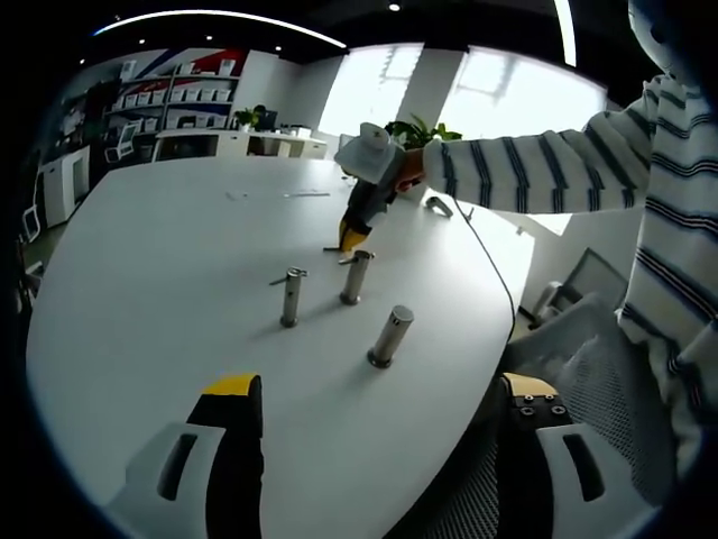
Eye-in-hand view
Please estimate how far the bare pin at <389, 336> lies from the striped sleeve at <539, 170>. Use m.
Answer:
0.247m
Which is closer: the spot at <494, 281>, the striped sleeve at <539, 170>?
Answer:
the striped sleeve at <539, 170>
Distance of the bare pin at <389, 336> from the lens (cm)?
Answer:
20.2cm
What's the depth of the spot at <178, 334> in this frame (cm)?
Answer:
16.2cm
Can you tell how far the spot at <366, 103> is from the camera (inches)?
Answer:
118.6in
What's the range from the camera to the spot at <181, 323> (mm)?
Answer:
172mm
